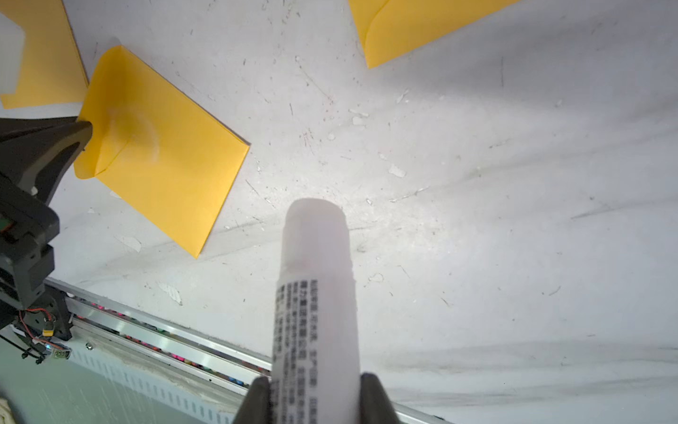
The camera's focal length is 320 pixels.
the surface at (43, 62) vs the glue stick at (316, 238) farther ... the surface at (43, 62)
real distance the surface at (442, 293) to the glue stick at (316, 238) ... 14.8 cm
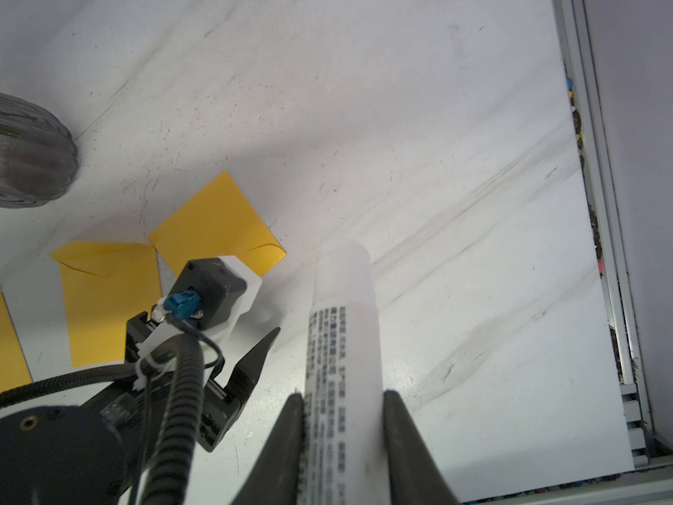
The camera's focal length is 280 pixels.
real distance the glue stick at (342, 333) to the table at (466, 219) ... 26.1 cm
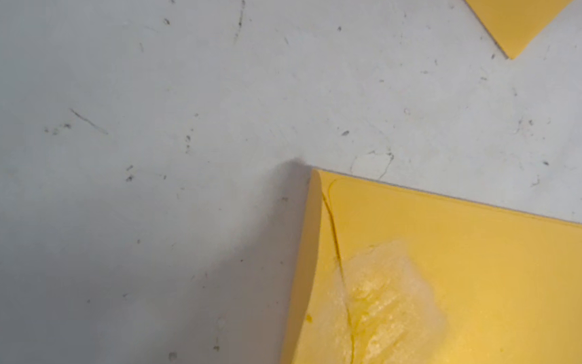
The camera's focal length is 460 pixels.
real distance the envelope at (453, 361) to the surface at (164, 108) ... 12.2 cm
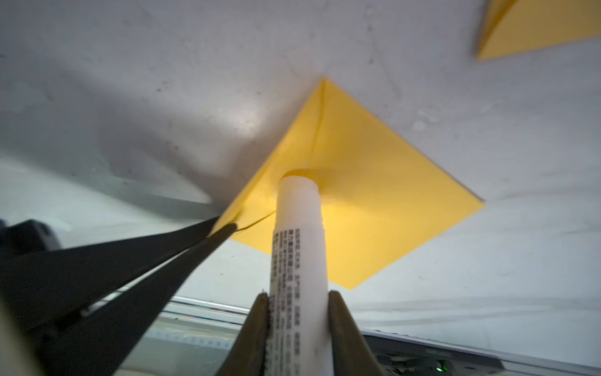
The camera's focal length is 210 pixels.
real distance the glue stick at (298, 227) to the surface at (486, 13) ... 9.4 cm
